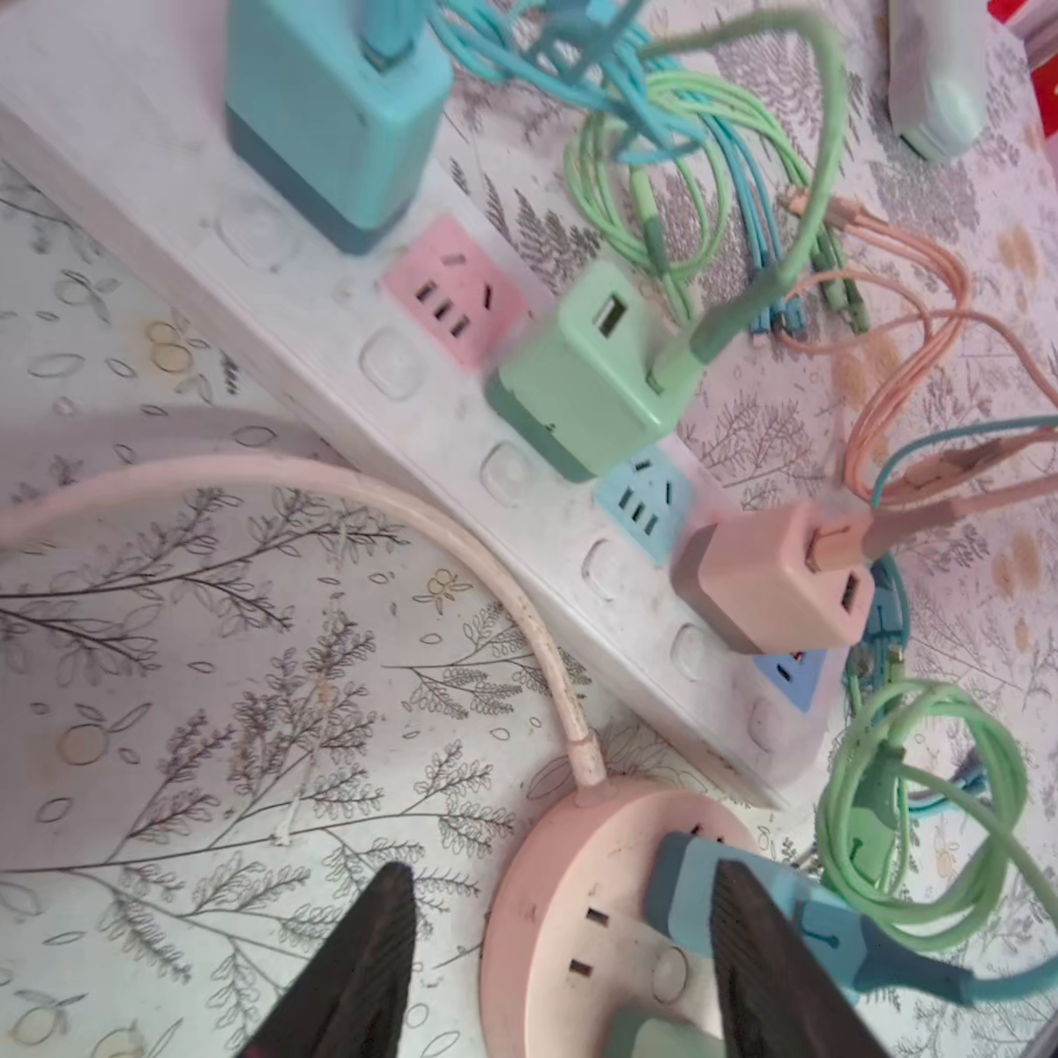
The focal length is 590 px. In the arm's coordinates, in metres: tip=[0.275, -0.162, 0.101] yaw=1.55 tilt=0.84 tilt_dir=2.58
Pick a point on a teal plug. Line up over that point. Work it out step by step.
Teal plug: pixel (336, 75)
Going straight down, the gripper lands at: (399, 811)
Gap right in the picture ≈ -0.044 m
Gap up in the picture ≈ 0.140 m
Picture right, in the arm's axes = (cos(yaw), sin(yaw)) = (cos(1.55), sin(1.55)) = (0.021, 1.000)
Picture up, in the arm's axes = (-sin(yaw), cos(yaw)) = (-1.000, 0.021)
Move = gap right × picture right + gap up × picture up = -0.044 × (0.021, 1.000) + 0.140 × (-1.000, 0.021) = (-0.141, -0.041) m
Goal = tip + move = (0.275, -0.162) + (-0.141, -0.041) = (0.134, -0.203) m
Length of the move = √((-0.141)² + (-0.041)²) = 0.147 m
Lined up before moving (within 0.02 m)? 0.147 ≥ 0.02, so no
